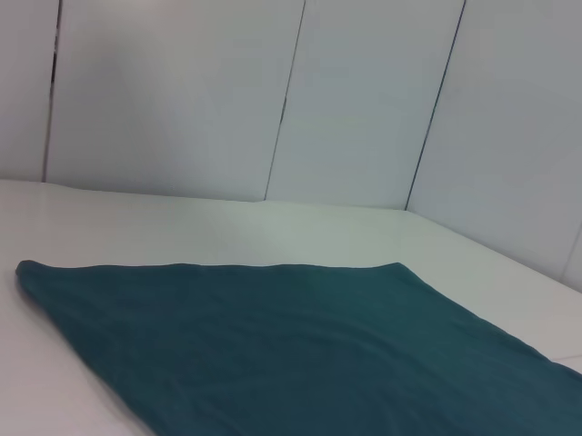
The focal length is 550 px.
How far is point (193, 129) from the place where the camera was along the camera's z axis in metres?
0.952

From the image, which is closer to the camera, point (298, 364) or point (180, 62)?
point (298, 364)

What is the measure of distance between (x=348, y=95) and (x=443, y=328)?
56.3cm

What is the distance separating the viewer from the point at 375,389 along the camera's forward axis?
1.622ft

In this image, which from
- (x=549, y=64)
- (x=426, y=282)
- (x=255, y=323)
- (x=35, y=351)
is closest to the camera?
(x=35, y=351)

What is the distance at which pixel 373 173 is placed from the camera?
3.878 ft

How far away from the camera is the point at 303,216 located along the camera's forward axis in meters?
1.021

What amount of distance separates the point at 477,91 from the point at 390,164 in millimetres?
225

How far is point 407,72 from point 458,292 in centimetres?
52.0

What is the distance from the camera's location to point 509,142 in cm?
106.4

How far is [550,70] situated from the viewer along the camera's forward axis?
39.32 inches

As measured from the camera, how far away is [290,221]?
0.976m

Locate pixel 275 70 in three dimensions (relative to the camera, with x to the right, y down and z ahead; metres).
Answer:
(-0.015, -0.269, 0.985)

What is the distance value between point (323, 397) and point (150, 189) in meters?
0.590

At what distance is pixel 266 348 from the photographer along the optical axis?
0.521 metres

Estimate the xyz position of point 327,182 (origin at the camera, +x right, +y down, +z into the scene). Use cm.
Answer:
(8.8, -8.0, 112.9)

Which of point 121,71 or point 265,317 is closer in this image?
point 265,317

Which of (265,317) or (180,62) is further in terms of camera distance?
(180,62)

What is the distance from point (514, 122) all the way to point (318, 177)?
383 mm

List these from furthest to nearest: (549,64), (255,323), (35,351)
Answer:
(549,64) > (255,323) > (35,351)

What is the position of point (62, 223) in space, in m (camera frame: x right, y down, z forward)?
(-0.289, 0.003, 0.725)

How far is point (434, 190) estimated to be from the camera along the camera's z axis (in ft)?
3.971

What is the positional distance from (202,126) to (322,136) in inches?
9.78
